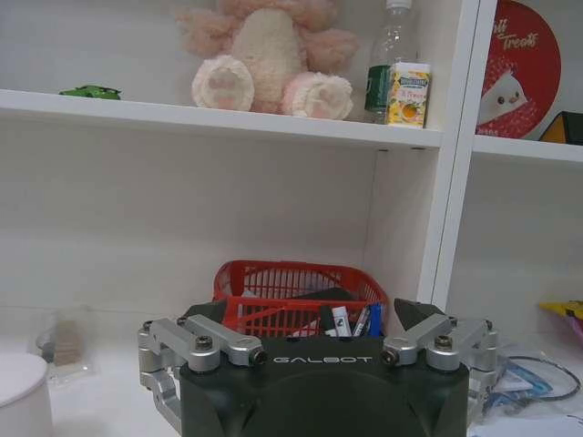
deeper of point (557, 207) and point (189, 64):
Point (557, 207)
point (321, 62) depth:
50 cm
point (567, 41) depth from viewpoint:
62 cm
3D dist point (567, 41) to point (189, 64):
65 cm
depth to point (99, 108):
37 cm
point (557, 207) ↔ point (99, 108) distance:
78 cm
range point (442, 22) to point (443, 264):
28 cm
